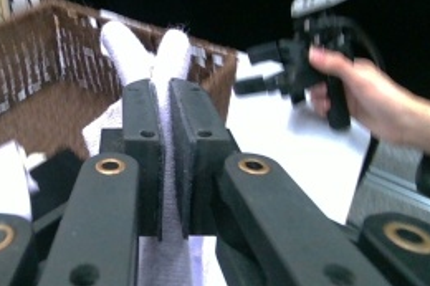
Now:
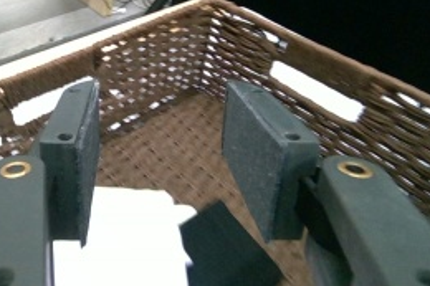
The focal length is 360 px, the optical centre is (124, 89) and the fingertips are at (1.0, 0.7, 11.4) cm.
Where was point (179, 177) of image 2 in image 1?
[40, 142]
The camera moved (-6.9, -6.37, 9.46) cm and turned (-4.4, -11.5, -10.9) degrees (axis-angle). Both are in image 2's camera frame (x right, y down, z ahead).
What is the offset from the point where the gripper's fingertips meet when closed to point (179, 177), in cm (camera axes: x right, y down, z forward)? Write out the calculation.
Same point in image 1: (40, 142)
Lens distortion: small
With the camera's turn undone = (40, 142) rotated by (4.4, 11.5, 10.9) degrees = (108, 104)
Parallax in y = 104 − 177 = -73 px
Pixels from centre = 104 − 89 = 15 px
Depth = (focal length × move down − pixels from centre × move ahead) / parallax = (360 × (-6.37) − 15 × 9.46) / (-73) = (-2293.2 − 141.9) / (-73) = -2435.1 / (-73) = 33.4 cm
Right of the camera = (x − centre x) × depth / focal length = (179 − 124) × 33.4 / 360 = 5.1 cm
Down from the camera = (y − centre y) × depth / focal length = (177 − 89) × 33.4 / 360 = 8.2 cm
From the fingertips = (right, down, depth) − fingertips = (5.1, 8.2, 33.4) − (1.0, 0.7, 11.4) = (4.1, 7.5, 22.0) cm
Between the fingers? no
